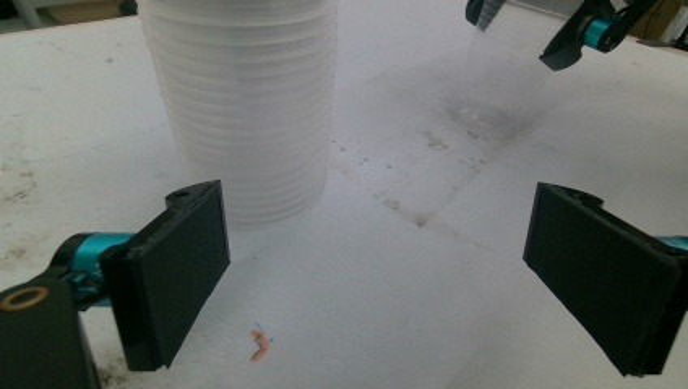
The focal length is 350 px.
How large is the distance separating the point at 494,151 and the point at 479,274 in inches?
4.12

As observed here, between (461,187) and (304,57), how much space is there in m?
0.118

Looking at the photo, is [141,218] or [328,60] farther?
[141,218]

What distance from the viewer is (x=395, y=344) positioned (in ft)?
0.419

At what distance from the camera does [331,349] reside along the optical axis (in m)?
0.124

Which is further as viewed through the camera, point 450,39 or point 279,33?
point 450,39

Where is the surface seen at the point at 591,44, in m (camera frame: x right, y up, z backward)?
(0.135, 0.082, -0.190)

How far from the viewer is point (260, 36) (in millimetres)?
110

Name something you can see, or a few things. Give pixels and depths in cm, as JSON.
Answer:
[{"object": "small orange scrap", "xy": [260, 347], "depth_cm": 12.2}]

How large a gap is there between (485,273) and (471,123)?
133 millimetres

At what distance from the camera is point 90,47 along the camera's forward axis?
0.953 feet

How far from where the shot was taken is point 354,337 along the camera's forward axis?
128 millimetres

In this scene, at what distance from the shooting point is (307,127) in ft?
0.468

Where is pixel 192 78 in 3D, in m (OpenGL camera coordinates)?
(-0.052, 0.039, -0.119)

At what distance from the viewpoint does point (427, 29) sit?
41.1 cm

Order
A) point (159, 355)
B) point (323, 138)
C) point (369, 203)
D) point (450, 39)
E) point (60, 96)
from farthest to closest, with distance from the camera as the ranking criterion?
point (450, 39) > point (60, 96) > point (369, 203) > point (323, 138) > point (159, 355)

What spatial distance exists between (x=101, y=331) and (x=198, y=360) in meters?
0.032

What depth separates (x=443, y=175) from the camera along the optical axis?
0.205m
